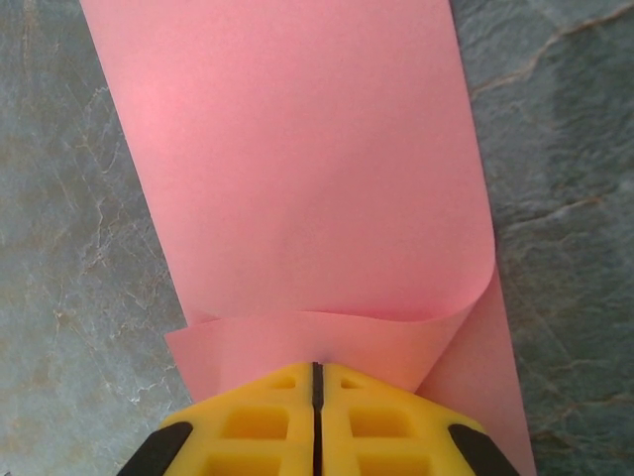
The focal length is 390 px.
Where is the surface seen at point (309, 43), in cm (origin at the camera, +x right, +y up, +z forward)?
(-0.2, 3.5, 7.0)

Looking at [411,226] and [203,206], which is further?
[203,206]

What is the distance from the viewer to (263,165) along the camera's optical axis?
3.37 inches

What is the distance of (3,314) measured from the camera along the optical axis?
0.938 ft

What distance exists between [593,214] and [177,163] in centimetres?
9.4

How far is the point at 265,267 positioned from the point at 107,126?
7.5 centimetres

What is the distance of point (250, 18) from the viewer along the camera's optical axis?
76mm

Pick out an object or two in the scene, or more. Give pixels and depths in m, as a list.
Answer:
- grey table [58, 198]: 0.162 m

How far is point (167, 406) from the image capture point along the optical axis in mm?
153

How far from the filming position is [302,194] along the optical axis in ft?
0.266

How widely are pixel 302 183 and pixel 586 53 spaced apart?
5.1 centimetres

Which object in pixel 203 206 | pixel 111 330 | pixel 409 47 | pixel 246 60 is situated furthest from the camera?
pixel 111 330

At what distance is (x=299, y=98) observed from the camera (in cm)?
7.5

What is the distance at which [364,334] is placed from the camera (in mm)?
82

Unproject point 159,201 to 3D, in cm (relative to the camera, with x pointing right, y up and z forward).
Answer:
(-4.8, 1.0, 11.5)

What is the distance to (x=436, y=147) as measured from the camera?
6.2 centimetres

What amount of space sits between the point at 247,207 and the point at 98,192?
0.078 metres

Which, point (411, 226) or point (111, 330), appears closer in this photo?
point (411, 226)
